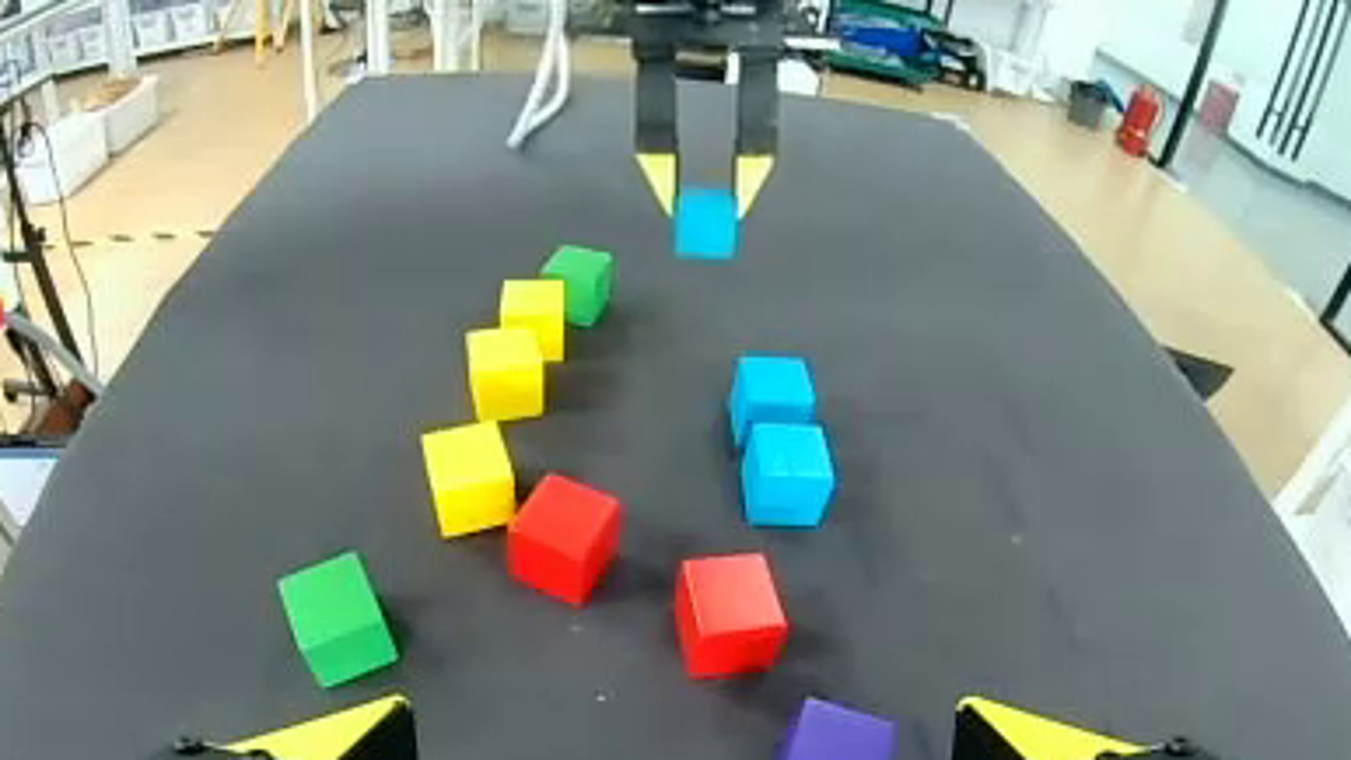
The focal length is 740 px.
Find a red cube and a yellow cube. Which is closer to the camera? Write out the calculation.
Red cube: pixel (733, 625), depth ≈ 23.2 cm
Yellow cube: pixel (467, 460), depth ≈ 26.5 cm
Compare the depths: 23.2 < 26.5
Closer to the camera: red cube
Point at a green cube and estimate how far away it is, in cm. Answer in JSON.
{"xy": [344, 635], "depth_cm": 20.6}
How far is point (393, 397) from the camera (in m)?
0.325
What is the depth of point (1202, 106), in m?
3.383
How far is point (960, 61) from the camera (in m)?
3.969
